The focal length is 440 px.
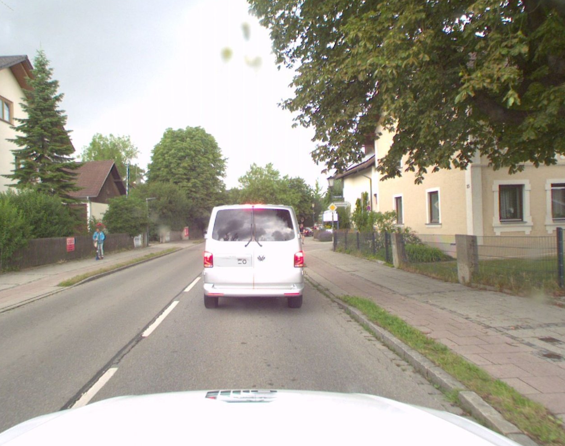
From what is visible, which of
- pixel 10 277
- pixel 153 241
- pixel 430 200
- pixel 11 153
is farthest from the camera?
pixel 153 241

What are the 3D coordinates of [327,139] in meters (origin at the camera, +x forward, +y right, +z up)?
(9.84, 0.92, 1.82)

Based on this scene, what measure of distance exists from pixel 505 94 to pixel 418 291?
5.03 metres

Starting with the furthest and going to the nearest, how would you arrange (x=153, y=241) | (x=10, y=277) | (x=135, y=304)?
(x=153, y=241)
(x=10, y=277)
(x=135, y=304)

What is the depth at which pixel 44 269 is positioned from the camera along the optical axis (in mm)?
15224

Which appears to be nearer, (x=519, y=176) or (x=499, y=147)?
(x=499, y=147)

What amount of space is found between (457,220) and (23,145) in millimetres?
18886

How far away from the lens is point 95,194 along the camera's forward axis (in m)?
41.5

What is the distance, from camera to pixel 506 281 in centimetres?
907

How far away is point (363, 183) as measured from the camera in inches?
1825

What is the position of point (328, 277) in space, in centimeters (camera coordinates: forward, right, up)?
(1309, 126, -159)

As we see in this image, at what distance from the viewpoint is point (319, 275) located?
13883 mm

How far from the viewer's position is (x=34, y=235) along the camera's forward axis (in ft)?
56.2

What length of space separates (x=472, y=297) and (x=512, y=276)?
1395mm

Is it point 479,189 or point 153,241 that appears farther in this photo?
point 153,241

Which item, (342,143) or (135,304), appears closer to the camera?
(135,304)

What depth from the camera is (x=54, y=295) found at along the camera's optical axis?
9.90 meters

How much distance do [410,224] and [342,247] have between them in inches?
141

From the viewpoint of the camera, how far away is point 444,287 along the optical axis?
9.97 meters

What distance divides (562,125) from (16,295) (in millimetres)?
11688

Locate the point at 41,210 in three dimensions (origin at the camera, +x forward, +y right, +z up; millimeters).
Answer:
(17520, -10251, 543)

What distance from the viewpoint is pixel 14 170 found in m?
20.0

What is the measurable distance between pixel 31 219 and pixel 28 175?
10.4 ft
